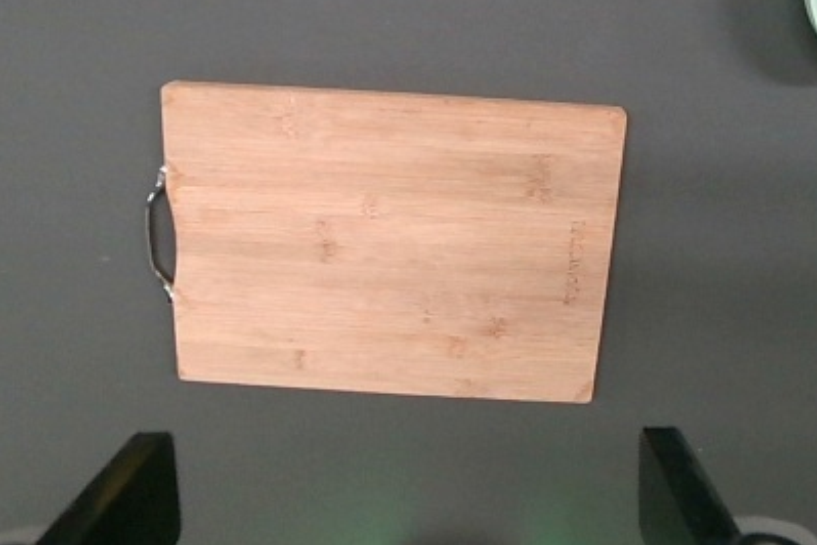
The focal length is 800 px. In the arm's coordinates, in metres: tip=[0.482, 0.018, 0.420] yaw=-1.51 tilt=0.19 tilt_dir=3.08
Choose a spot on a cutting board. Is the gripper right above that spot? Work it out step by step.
Cutting board: at (396, 263)
Where the gripper would land: (458, 109)
Offset right in the image ≈ -0.049 m
Offset up in the image ≈ -0.117 m
Image right, in the arm's axes = (cos(yaw), sin(yaw)) = (cos(-1.51), sin(-1.51)) = (0.061, -0.998)
Image up, in the arm's axes = (-sin(yaw), cos(yaw)) = (0.998, 0.061)
Move = offset right · image right + offset up · image up = -0.049 · (0.061, -0.998) + (-0.117) · (0.998, 0.061) = (-0.120, 0.042) m
New position = tip + move = (0.482, 0.018) + (-0.120, 0.042) = (0.362, 0.060) m
Length of the move = √((-0.120)² + 0.042²) = 0.127 m
Lined up (within 0.02 m)? 0.127 ≥ 0.02, so no
